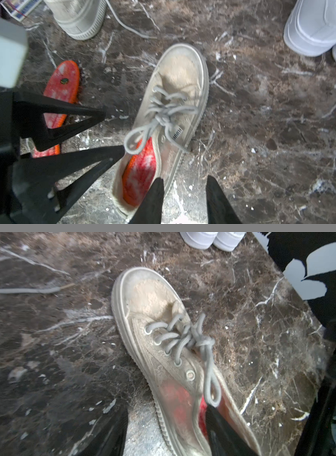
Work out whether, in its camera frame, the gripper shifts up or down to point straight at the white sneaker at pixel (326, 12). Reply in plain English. Move up in the image.
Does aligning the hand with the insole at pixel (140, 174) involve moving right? no
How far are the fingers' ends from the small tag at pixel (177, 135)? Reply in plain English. I'd put it at 9.0 centimeters.
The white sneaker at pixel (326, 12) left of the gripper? no
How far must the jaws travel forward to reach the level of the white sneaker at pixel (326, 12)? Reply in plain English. About 14.3 centimeters along the axis.
